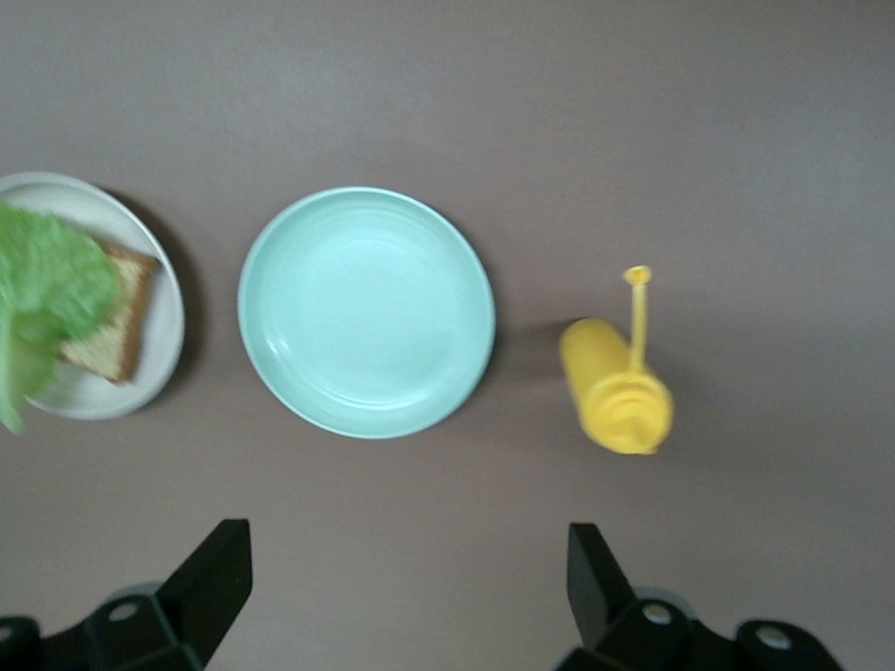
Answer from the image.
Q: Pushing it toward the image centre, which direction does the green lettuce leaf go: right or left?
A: right
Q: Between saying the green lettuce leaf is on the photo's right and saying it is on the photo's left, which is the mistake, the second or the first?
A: the first
